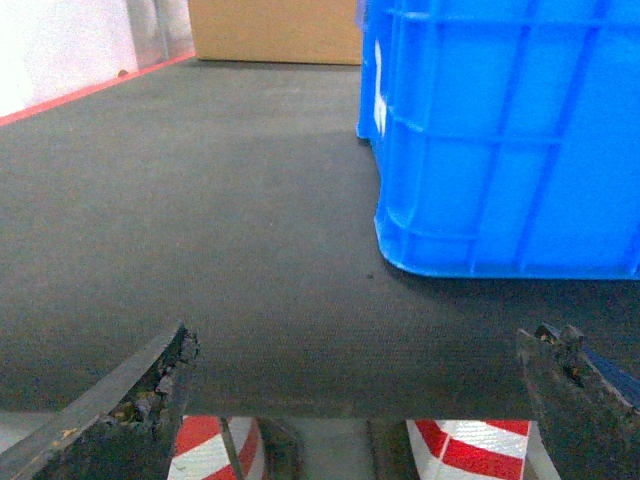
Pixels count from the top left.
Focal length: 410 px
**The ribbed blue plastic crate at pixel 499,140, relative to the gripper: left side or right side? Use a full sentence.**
The lateral correction needed for the ribbed blue plastic crate at pixel 499,140 is to the right.

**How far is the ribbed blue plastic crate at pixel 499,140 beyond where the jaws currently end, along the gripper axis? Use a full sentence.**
Looking down the gripper's axis, the fingertips are behind the ribbed blue plastic crate at pixel 499,140 by 0.116 m.

